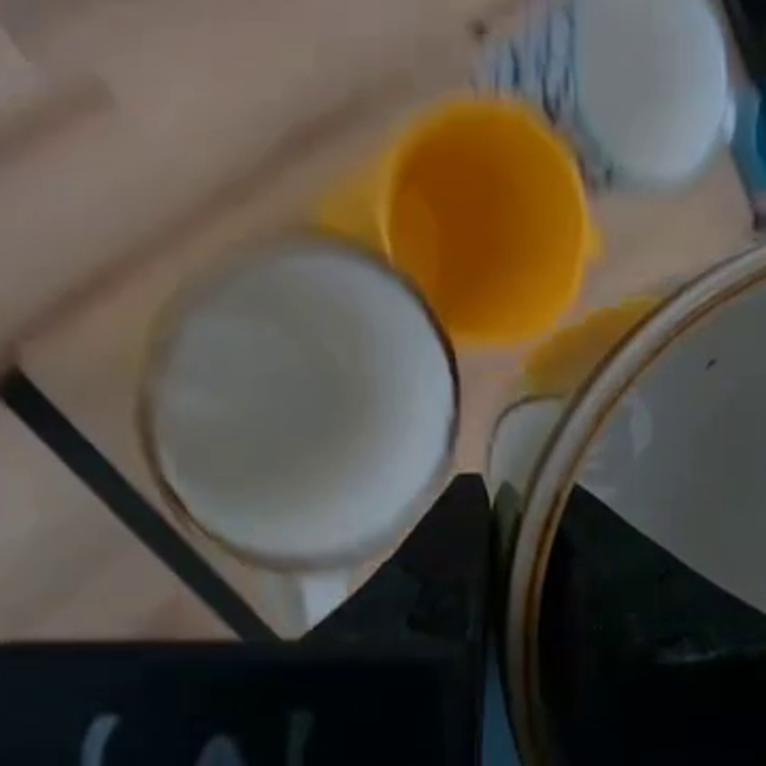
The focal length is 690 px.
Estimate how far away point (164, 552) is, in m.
0.434
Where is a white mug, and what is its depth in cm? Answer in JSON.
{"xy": [301, 392], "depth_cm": 20.0}
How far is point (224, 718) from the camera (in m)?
0.035
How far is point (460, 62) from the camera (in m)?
0.501
